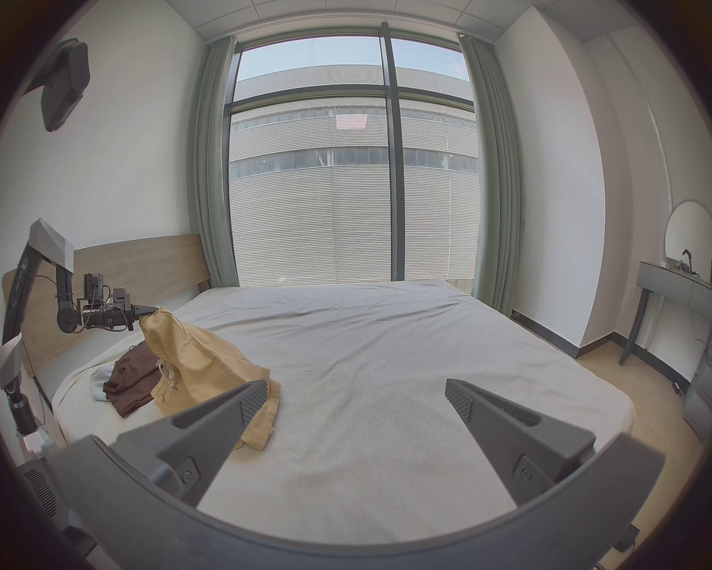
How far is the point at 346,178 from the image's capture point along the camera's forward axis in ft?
4.684

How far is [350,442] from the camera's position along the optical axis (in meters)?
0.316

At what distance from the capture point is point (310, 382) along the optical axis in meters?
0.486

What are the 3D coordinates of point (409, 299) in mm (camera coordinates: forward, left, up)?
(1083, -311, -80)

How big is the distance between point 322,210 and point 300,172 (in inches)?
14.64

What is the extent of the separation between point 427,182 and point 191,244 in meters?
1.930

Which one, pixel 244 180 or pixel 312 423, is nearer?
pixel 312 423

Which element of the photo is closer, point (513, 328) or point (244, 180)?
point (513, 328)

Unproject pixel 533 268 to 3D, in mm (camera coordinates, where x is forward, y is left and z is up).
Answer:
(1241, -1479, 143)

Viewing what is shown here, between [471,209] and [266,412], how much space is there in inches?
72.41

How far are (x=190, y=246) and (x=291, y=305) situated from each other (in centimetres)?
102.8

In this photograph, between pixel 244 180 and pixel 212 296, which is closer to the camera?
pixel 212 296

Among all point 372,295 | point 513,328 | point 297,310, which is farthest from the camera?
point 372,295

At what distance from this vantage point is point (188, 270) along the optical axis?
117.3 cm

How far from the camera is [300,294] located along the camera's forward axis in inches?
49.58

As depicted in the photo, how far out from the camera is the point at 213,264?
4.445ft

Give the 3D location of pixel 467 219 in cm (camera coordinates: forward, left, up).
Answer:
(143.7, -94.3, 55.8)

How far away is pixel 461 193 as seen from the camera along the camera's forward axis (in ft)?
4.553

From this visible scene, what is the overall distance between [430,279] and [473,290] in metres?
0.402

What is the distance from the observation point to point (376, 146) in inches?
54.02

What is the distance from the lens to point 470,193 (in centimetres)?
138.6

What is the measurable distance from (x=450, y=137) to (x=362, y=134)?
747 millimetres

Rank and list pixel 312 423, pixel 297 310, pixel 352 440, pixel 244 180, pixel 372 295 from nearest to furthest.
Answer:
1. pixel 352 440
2. pixel 312 423
3. pixel 297 310
4. pixel 372 295
5. pixel 244 180
